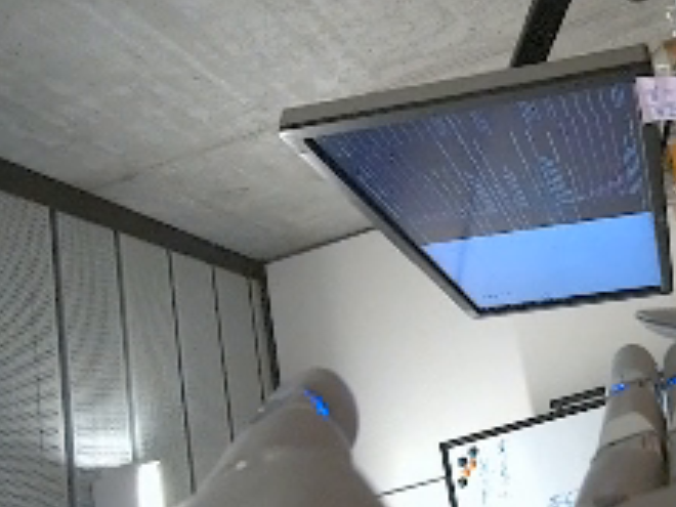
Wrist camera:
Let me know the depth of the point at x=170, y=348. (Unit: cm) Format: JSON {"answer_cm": 228.7}
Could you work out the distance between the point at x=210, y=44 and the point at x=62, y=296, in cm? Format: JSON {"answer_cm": 75.8}
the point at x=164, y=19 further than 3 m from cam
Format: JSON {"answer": false}
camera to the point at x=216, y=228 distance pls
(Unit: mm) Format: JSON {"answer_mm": 2511}
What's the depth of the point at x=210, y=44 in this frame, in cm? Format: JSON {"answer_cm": 165.0}
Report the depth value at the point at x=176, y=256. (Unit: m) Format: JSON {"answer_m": 2.430}
